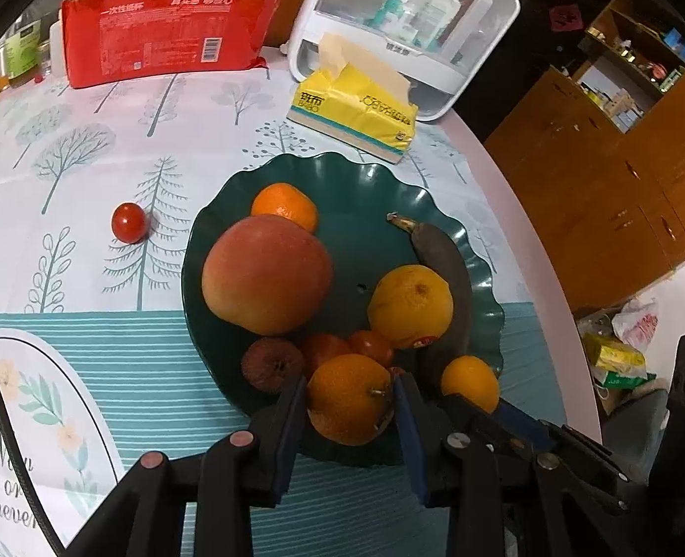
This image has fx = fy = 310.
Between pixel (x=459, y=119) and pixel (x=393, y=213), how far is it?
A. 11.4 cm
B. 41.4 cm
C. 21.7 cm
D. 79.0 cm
B
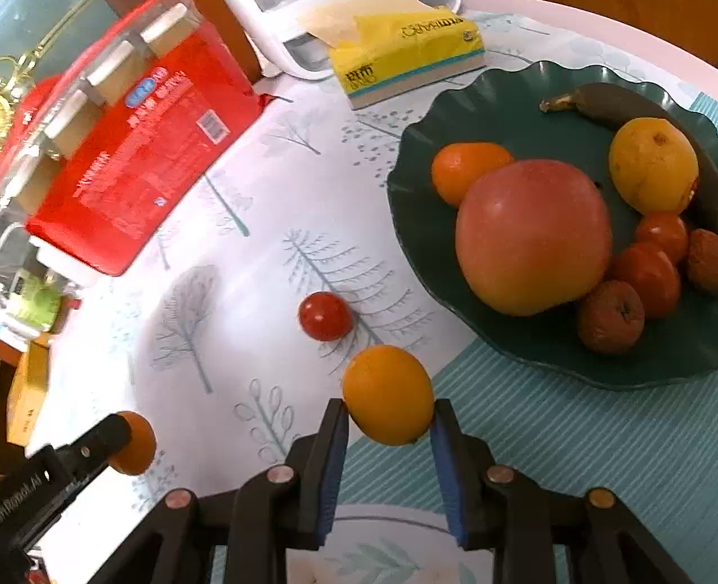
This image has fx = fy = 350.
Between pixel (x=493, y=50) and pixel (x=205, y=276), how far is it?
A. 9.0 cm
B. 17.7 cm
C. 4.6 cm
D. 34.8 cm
D
